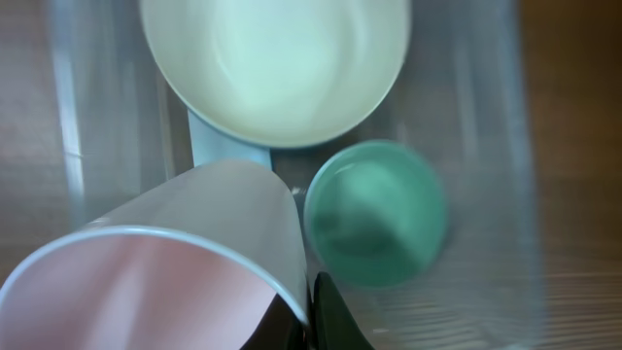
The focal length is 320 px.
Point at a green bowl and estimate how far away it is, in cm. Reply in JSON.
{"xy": [374, 204], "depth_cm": 30.4}
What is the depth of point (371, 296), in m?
0.32
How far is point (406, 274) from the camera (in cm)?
26.1
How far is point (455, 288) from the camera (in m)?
0.34
